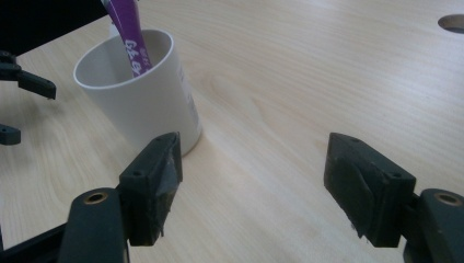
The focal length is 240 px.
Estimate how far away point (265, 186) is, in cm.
19.6
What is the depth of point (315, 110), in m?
0.240
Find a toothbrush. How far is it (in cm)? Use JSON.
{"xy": [126, 13], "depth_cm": 16.3}
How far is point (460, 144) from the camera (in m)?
0.192
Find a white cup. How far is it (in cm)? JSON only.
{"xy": [146, 102], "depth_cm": 16.9}
